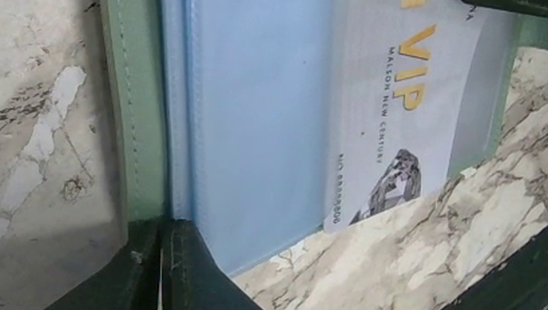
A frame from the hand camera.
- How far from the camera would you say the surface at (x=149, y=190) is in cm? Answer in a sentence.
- The distance between the lens and the surface at (x=149, y=190) is 13.9 cm.
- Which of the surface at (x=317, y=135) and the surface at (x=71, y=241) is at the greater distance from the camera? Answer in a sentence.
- Looking at the surface at (x=317, y=135) and the surface at (x=71, y=241), the one further back is the surface at (x=317, y=135).
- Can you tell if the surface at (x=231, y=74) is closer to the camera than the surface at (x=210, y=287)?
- No
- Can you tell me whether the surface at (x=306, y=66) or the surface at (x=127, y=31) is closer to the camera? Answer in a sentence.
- For the surface at (x=306, y=66) versus the surface at (x=127, y=31), closer to the camera is the surface at (x=127, y=31).
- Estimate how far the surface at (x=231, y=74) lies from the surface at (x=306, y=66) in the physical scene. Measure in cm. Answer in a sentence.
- The real-world distance between the surface at (x=306, y=66) and the surface at (x=231, y=74) is approximately 2.4 cm.
